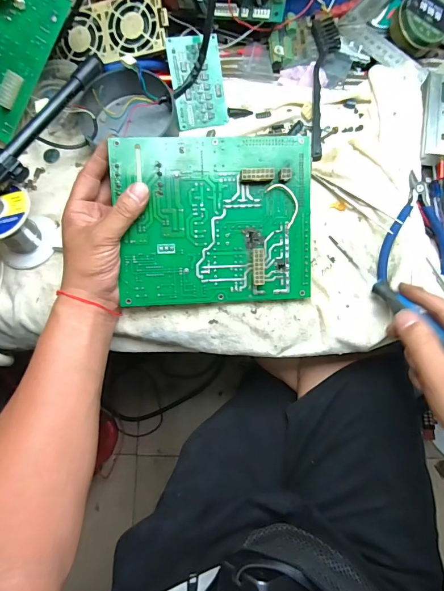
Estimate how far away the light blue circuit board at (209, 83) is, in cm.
41.3
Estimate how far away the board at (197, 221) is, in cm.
34.0
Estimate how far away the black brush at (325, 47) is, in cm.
41.6
